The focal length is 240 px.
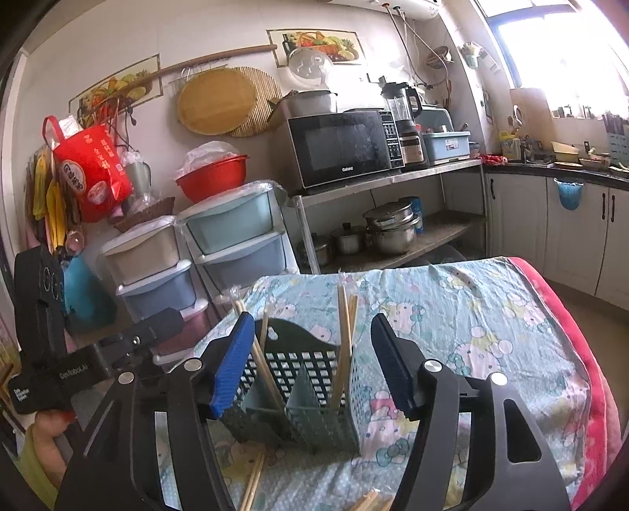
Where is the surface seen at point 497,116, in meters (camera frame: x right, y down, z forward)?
(1.377, -1.054, 1.162)

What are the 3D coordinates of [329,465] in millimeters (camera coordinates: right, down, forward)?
(20, 236, 200)

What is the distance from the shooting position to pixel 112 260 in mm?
644

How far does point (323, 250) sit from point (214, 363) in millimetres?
1023

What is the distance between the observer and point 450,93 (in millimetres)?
1204

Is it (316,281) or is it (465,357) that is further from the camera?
(316,281)

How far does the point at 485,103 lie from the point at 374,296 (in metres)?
1.774

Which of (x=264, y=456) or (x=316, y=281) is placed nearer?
(x=264, y=456)

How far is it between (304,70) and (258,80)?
0.846 ft

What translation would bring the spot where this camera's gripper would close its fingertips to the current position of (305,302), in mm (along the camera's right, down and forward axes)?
(-17, 70, 445)

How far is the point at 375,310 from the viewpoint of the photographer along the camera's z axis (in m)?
0.469

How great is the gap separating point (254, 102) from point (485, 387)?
1.202 metres

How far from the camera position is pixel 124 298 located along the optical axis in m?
0.684

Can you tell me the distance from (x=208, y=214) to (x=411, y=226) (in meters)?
0.789

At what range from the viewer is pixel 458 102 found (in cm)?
120.3

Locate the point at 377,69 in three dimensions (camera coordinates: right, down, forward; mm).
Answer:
(408, -1171, 1120)

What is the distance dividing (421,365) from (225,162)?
0.802 m

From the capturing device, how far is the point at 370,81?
3.692 ft

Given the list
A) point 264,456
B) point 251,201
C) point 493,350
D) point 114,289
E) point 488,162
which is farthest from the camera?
point 488,162

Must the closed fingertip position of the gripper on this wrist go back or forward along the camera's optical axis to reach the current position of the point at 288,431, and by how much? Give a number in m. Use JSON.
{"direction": "forward", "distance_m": 0.085}

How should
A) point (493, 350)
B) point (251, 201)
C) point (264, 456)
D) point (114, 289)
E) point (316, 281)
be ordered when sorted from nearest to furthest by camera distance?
1. point (264, 456)
2. point (493, 350)
3. point (316, 281)
4. point (251, 201)
5. point (114, 289)

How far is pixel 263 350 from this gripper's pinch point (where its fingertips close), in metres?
0.153

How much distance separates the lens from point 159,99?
0.780 metres

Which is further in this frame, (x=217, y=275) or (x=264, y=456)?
(x=217, y=275)

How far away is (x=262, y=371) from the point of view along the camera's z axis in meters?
0.237

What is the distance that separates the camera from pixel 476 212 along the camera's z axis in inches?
49.42

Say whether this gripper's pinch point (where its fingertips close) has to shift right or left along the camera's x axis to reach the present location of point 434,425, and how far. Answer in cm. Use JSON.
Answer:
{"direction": "right", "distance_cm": 3.3}
